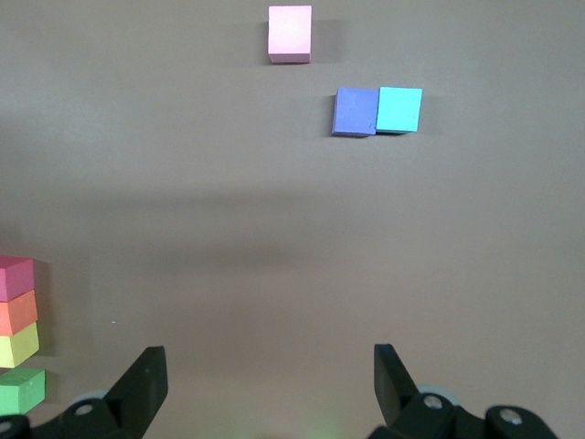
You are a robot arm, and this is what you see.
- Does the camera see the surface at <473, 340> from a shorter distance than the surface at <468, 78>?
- No
